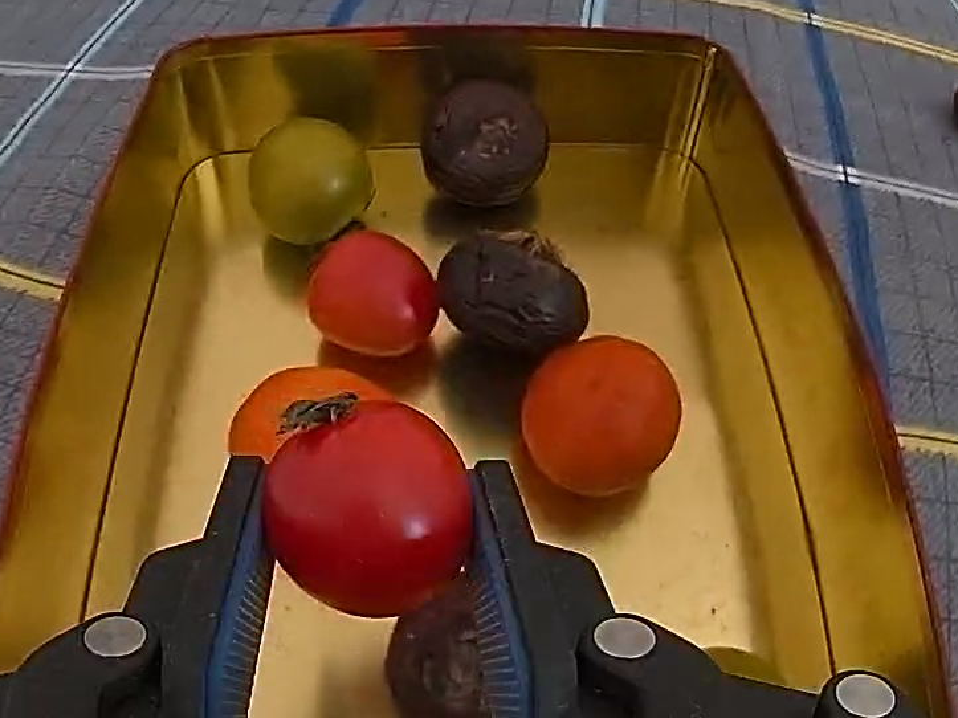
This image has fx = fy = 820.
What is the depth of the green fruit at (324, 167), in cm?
23.9
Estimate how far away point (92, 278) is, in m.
0.190
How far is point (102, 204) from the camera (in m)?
0.196
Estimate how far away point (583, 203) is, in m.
0.255
